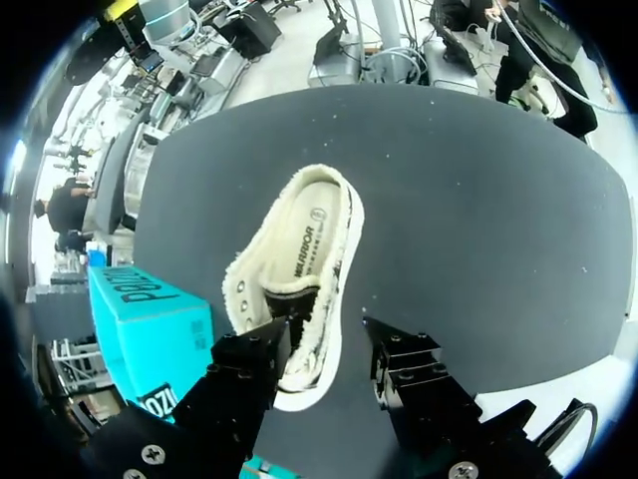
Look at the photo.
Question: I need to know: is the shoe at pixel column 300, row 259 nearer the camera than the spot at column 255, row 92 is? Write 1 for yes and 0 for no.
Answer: 1

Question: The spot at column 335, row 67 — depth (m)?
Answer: Roughly 0.71 m.

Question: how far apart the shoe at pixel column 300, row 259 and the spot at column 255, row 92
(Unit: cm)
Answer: My estimate is 168 cm.

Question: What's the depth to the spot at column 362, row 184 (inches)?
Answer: That's 8 in.

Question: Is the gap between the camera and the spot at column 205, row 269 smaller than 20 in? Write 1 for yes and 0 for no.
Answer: 1

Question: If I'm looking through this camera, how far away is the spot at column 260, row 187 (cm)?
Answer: It's about 26 cm away.

